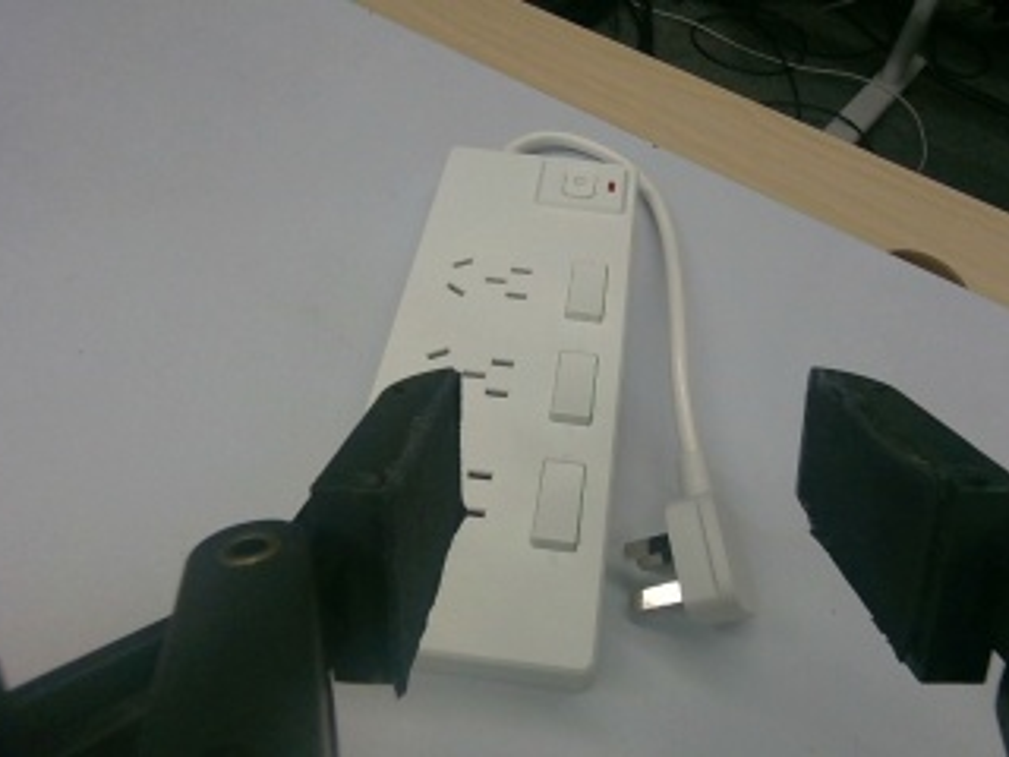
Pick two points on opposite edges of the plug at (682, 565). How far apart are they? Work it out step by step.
Real span: about 3.3 cm
Opposite edges: (669, 509), (696, 619)
Apparent span = sqrt((696 - 669)^2 + (619 - 509)^2) = 113 px
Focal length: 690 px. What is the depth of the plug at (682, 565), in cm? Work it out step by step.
Distance = focal length * real span / apparent span = 690 * 3.3 / 113 = 20.2 cm
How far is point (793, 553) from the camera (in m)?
0.236
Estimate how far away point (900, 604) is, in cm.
7.5
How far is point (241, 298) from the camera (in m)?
0.286
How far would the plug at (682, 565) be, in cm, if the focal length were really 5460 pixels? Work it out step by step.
Distance = focal length * real span / apparent span = 5460 * 3.3 / 113 = 159.5 cm
